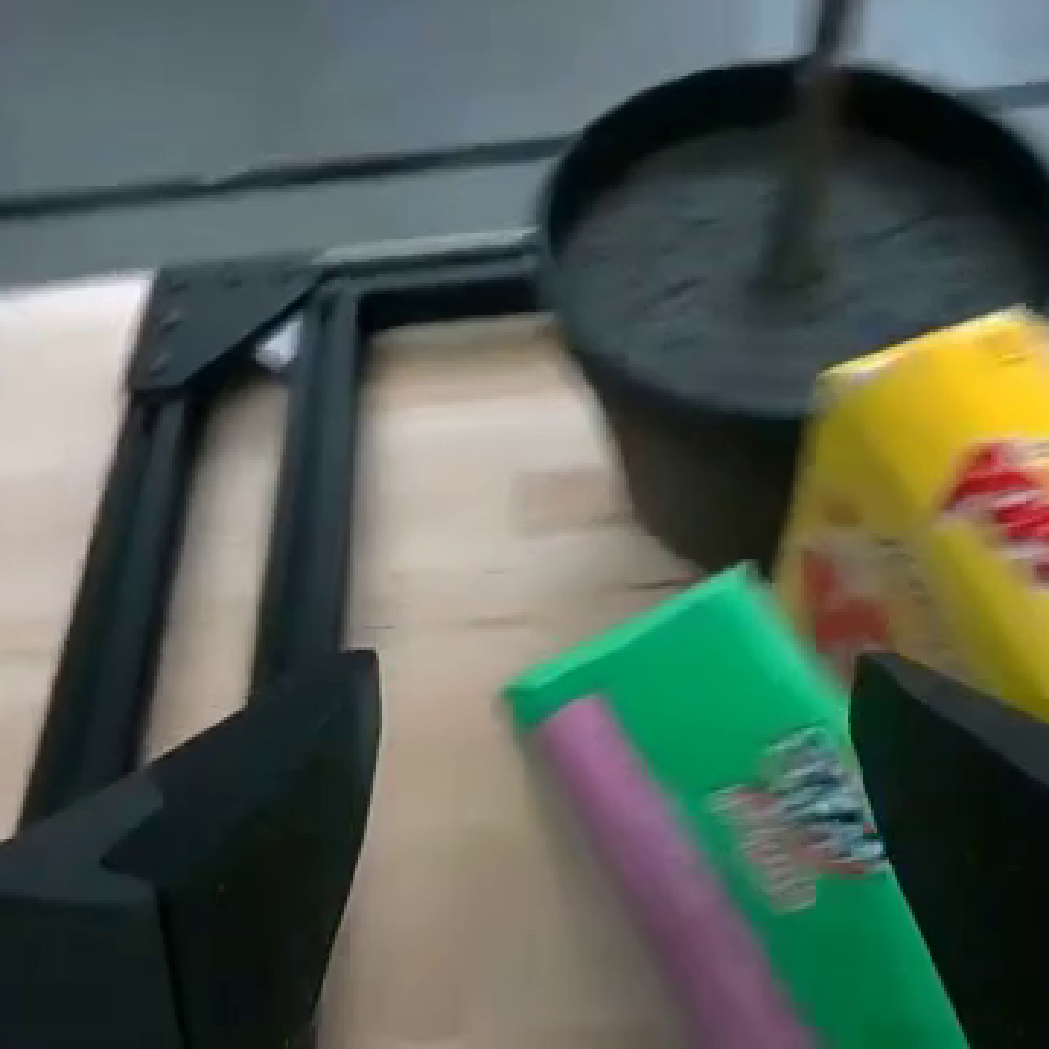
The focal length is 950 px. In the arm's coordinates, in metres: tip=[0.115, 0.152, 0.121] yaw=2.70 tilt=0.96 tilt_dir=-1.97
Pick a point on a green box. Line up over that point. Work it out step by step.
Green box: at (738, 817)
Spot straight below the gripper: (630, 758)
Offset right in the image ≈ 0.013 m
Offset up in the image ≈ -0.008 m
Image right, in the arm's axes = (cos(yaw), sin(yaw)) = (cos(2.70), sin(2.70)) = (-0.904, 0.427)
Image up, in the arm's axes = (-sin(yaw), cos(yaw)) = (-0.427, -0.904)
Move = offset right · image right + offset up · image up = 0.013 · (-0.904, 0.427) + (-0.008) · (-0.427, -0.904) = (-0.008, 0.013) m
Target = tip + move = (0.115, 0.152) + (-0.008, 0.013) = (0.107, 0.165) m
Distance to move = √((-0.008)² + 0.013²) = 0.015 m
Lined up before moving (within 0.02 m)? 0.015 < 0.02, so yes
